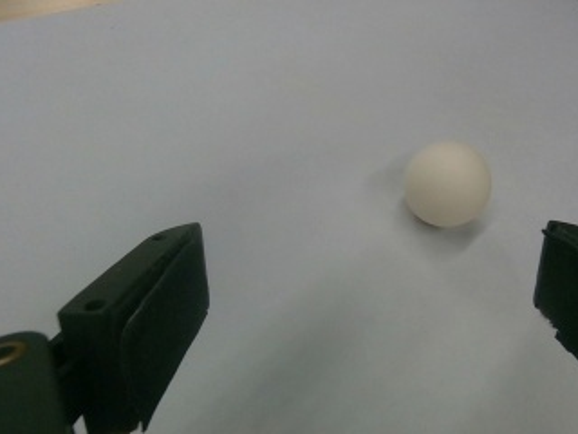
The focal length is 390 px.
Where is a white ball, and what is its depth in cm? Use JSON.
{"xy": [448, 188], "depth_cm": 16.9}
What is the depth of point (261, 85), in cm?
24.7
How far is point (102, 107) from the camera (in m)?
0.219
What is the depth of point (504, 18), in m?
0.348
